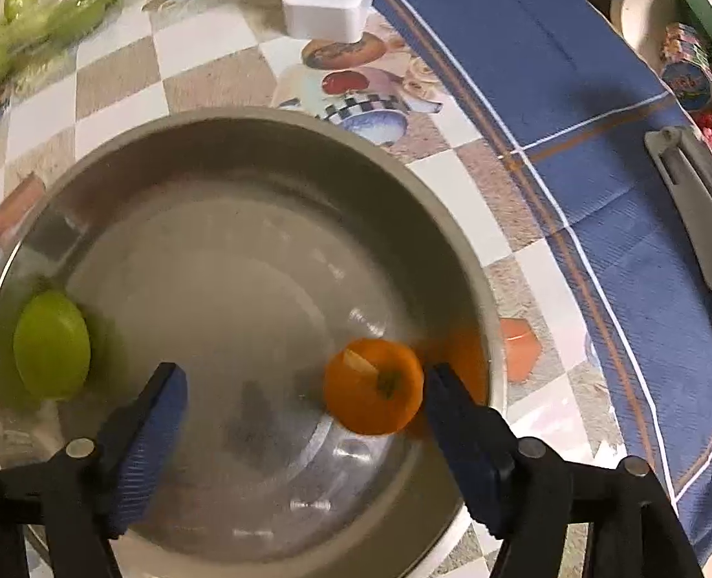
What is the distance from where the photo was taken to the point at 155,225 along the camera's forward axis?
0.582ft

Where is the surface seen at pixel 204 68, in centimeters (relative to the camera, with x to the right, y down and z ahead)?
(-9.2, -13.9, 20.8)

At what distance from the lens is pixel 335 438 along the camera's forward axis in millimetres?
158

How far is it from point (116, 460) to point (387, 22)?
273 millimetres

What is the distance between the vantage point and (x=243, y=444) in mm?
156

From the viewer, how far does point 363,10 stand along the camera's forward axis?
0.657ft

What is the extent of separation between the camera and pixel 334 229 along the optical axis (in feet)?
0.579

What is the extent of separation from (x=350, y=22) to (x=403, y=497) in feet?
0.820

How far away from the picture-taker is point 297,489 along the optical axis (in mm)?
152

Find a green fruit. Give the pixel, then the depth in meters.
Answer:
[52, 345], 0.133 meters

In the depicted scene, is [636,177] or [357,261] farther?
[636,177]

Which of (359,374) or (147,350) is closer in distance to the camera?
(359,374)

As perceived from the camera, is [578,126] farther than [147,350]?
Yes

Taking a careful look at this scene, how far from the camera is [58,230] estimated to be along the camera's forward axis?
0.156m

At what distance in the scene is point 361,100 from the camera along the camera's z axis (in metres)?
0.200

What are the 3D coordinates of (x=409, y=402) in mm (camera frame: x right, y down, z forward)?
(19, 40, 137)

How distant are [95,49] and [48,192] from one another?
16.1cm

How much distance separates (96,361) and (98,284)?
4.0 centimetres
